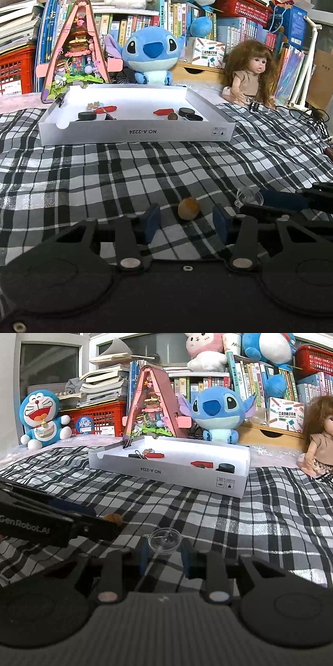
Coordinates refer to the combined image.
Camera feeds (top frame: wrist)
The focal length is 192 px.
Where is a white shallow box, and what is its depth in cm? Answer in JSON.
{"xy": [137, 132], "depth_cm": 25.1}
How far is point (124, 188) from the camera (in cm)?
18.6
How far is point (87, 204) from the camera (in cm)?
15.9
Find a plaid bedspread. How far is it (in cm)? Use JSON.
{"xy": [86, 174], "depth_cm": 18.9}
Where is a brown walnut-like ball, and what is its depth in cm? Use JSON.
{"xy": [188, 209], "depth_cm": 16.6}
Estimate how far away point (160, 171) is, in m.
0.219
